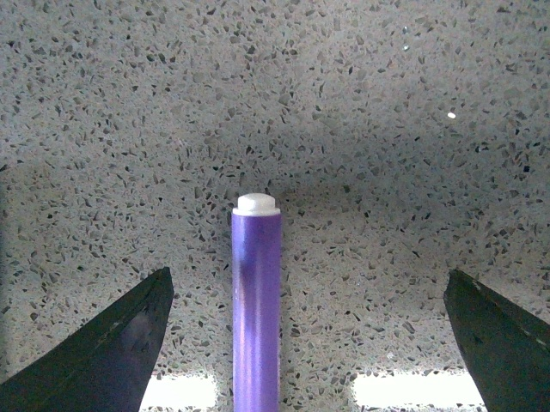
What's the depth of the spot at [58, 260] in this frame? Approximately 123 millimeters.
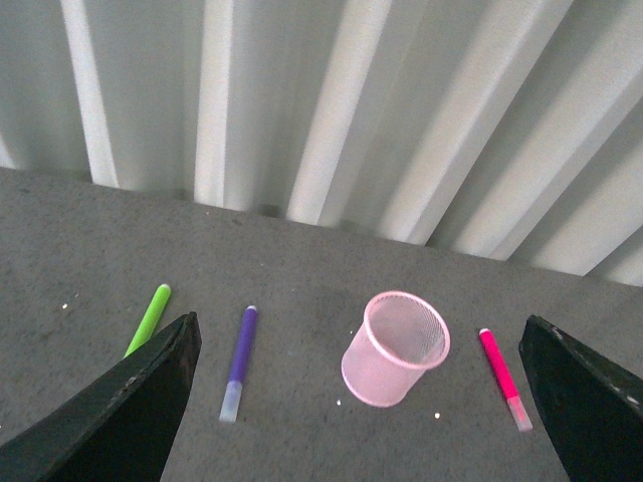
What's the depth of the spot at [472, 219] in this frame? Approximately 669 millimeters.
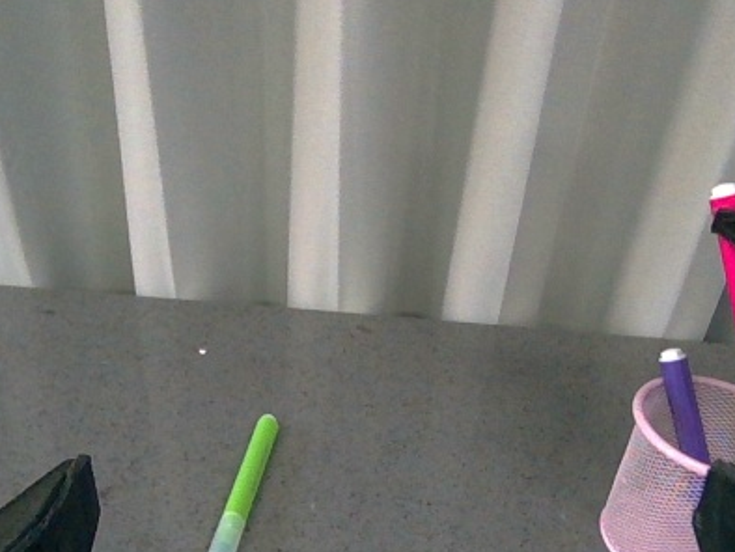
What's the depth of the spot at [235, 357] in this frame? Approximately 611 millimeters.
